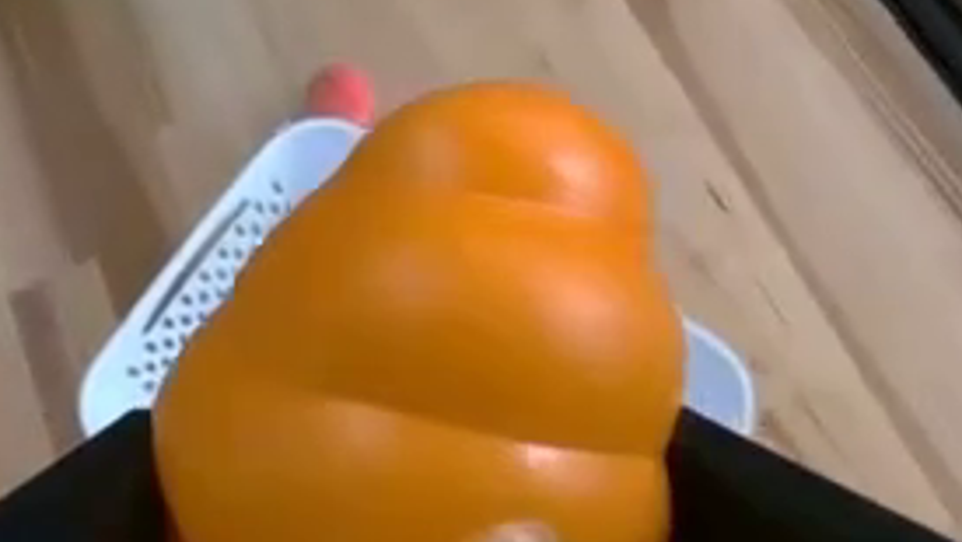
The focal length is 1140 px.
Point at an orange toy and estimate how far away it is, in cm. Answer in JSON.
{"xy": [418, 403], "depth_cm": 8.2}
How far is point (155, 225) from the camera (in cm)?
51.0
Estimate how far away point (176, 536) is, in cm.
9.3
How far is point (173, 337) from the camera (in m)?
0.430
